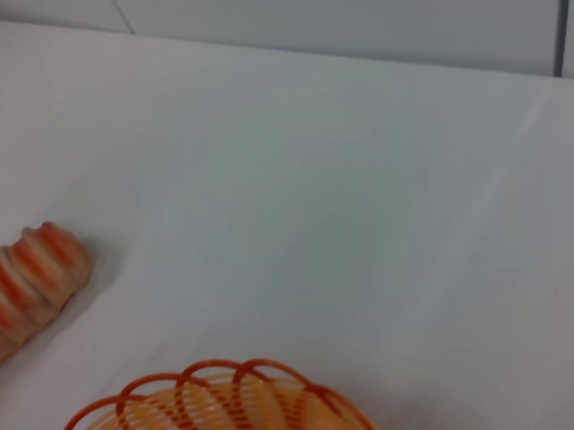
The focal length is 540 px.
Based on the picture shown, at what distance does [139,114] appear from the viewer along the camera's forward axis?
477 millimetres

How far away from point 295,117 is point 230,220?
9.9cm

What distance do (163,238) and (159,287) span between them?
39 mm

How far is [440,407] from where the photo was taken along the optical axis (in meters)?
0.253

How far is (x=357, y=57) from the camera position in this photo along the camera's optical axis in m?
0.429

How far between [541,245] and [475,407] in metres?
0.092

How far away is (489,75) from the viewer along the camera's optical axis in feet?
1.215

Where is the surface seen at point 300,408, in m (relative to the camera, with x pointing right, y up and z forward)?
(0.003, -0.084, 0.236)

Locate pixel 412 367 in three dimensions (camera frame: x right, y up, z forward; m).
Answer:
(0.058, -0.074, 0.268)

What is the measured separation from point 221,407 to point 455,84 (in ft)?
0.858

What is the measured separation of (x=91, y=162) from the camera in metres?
0.455

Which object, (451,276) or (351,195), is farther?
(351,195)

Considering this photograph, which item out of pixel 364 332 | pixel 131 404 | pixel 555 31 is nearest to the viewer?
pixel 131 404

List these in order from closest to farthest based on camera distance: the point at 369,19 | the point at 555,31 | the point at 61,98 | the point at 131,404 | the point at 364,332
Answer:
the point at 131,404 → the point at 364,332 → the point at 555,31 → the point at 369,19 → the point at 61,98

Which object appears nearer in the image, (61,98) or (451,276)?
(451,276)

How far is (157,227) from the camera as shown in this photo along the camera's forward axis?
384 mm

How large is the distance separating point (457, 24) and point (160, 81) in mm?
269

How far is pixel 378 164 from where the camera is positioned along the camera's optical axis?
355mm

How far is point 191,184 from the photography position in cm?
40.1

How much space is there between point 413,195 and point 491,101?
8.7 centimetres

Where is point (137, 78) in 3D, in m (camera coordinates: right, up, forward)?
(-0.146, 0.130, 0.514)

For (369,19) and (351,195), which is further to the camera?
(369,19)

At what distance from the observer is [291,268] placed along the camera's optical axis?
12.84 inches
